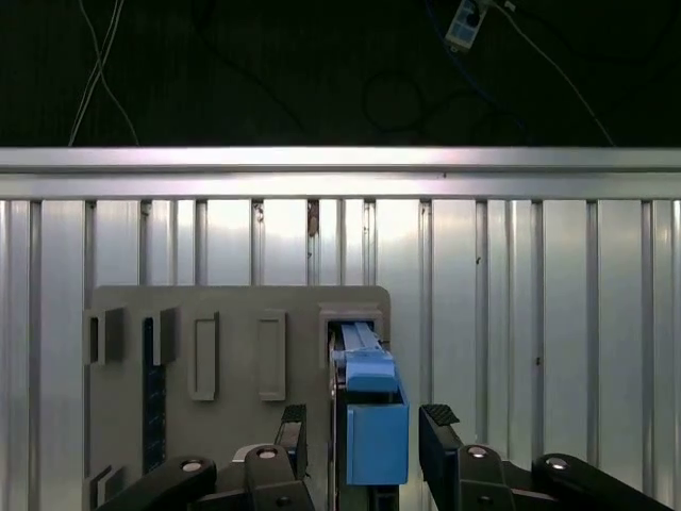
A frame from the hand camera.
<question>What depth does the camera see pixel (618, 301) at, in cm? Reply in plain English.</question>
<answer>Pixel (618, 301) sits 29.7 cm from the camera.</answer>
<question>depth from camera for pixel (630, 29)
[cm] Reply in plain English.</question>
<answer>Measured from the camera, pixel (630, 29) is 113.6 cm away.</answer>
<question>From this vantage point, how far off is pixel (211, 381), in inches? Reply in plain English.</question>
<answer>Pixel (211, 381) is at a depth of 11.0 in.</answer>
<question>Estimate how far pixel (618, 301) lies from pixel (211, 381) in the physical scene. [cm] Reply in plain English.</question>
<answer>Going straight from pixel (211, 381) to pixel (618, 301) covers 28.9 cm.</answer>
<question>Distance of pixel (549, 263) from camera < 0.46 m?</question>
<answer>yes</answer>
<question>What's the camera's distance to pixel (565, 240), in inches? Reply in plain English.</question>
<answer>Relative to the camera, pixel (565, 240) sits at a depth of 11.7 in.</answer>
